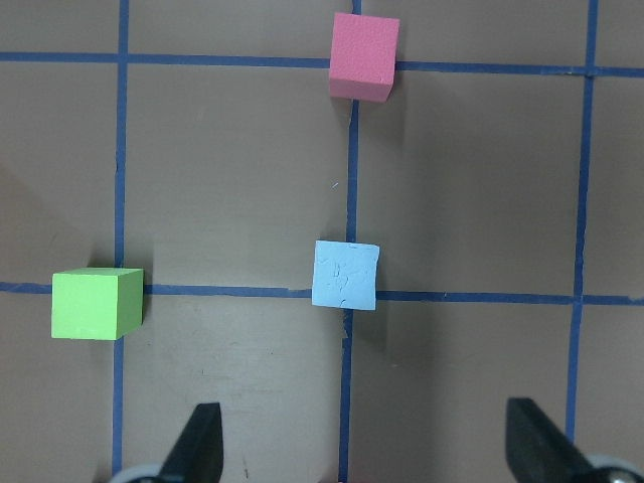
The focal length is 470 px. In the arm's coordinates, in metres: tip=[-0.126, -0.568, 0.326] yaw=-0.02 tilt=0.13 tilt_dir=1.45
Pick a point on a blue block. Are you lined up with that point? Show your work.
Blue block: pixel (345, 266)
Going straight down, the gripper lands at: (337, 310)
Gap right in the picture ≈ 0.008 m
Gap up in the picture ≈ 0.040 m
Picture right, in the arm's axes = (cos(yaw), sin(yaw)) = (cos(-0.02), sin(-0.02)) = (1.000, -0.020)
Picture up, in the arm's axes = (-sin(yaw), cos(yaw)) = (0.020, 1.000)
Move = gap right * picture right + gap up * picture up = 0.008 * (1.000, -0.020) + 0.040 * (0.020, 1.000) = (0.009, 0.040) m
Target = tip + move = (-0.126, -0.568) + (0.009, 0.040) = (-0.117, -0.528) m
Length of the move = sqrt(0.009^2 + 0.040^2) = 0.041 m
Lined up (within 0.02 m)? 0.041 >= 0.02, so no
